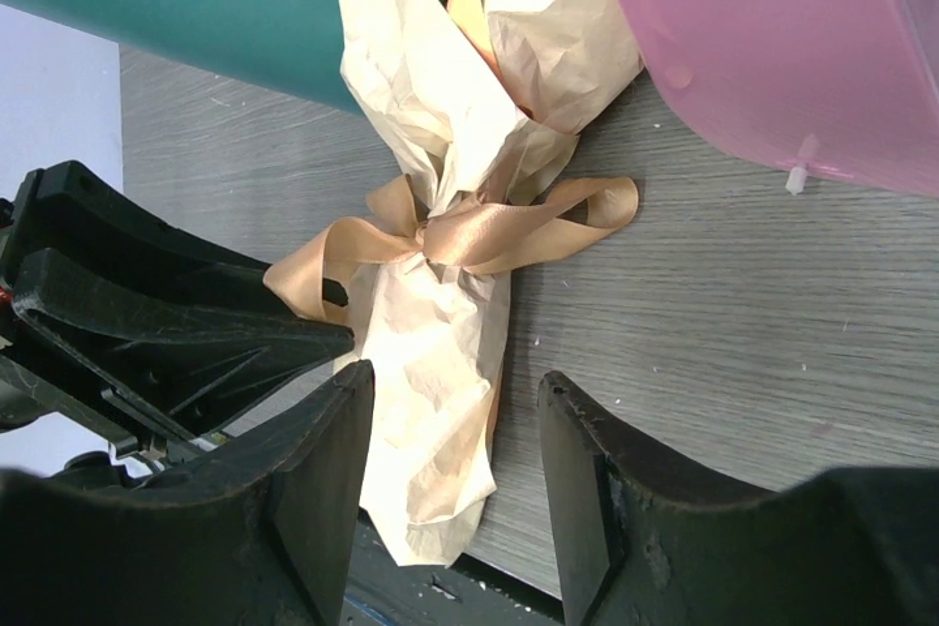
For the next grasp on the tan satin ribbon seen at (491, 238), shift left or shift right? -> right
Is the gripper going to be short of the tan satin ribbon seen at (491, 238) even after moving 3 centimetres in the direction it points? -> Yes
